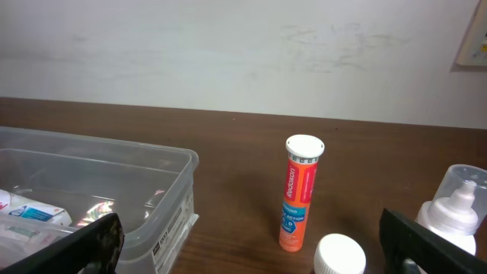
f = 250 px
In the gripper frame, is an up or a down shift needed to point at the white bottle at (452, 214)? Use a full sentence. To aim directly at the white bottle at (452, 214), the end effector must shift, in its own frame, down.
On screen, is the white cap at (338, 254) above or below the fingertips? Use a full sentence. The white cap at (338, 254) appears below the fingertips in the shot.
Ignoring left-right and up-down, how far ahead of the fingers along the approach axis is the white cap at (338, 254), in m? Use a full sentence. Along the tool axis, the white cap at (338, 254) sits beyond the tool tip by 0.036 meters.
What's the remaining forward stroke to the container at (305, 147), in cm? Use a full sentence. Looking down the gripper's axis, the fingertips are behind the container at (305, 147) by 12.4 centimeters.
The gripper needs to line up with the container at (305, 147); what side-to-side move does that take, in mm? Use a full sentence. I need to move sideways to line up with the container at (305, 147), and the move is 56 millimeters right.
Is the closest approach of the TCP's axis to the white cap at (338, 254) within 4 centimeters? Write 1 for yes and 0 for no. 0
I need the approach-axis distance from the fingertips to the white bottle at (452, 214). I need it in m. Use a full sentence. Along the gripper's pointing direction, the white bottle at (452, 214) lies ahead of the fingertips by 0.070 meters.
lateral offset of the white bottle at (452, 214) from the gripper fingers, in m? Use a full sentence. The left/right displacement of the white bottle at (452, 214) relative to the tool tip is 0.156 meters right.
